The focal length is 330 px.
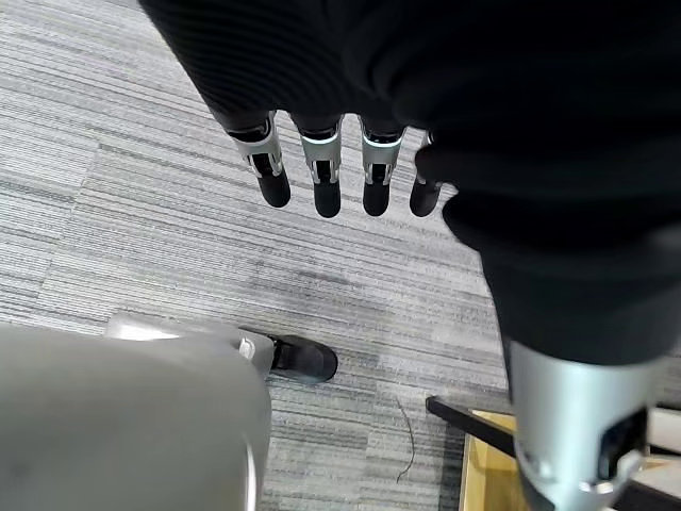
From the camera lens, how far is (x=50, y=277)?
49.6cm

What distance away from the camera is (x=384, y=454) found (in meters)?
0.547

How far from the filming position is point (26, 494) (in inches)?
2.51

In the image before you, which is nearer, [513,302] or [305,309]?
[513,302]

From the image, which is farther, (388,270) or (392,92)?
(388,270)

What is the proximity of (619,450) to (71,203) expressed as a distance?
0.673m

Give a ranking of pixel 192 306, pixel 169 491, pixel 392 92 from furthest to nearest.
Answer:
1. pixel 192 306
2. pixel 169 491
3. pixel 392 92

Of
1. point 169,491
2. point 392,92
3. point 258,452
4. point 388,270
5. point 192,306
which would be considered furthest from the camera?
point 388,270

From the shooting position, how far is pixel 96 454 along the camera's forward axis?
0.080m

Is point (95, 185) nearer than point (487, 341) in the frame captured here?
Yes

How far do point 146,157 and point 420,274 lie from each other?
505 millimetres

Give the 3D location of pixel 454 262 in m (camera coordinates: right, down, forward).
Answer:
(0.202, -0.023, 0.629)

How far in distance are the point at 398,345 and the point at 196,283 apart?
349 mm

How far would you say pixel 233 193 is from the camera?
0.566m

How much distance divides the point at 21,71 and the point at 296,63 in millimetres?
739

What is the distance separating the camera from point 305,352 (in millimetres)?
511

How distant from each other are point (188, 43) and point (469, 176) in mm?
65

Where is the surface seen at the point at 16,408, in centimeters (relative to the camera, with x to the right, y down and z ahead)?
(-6.9, 2.8, 6.9)

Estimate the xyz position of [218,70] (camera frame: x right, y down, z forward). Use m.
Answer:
(-0.030, -0.047, 0.078)

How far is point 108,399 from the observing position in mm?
89

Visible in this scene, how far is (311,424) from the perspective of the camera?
0.531 metres

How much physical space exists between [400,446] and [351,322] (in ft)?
0.721

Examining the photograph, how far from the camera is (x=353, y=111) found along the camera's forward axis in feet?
0.301
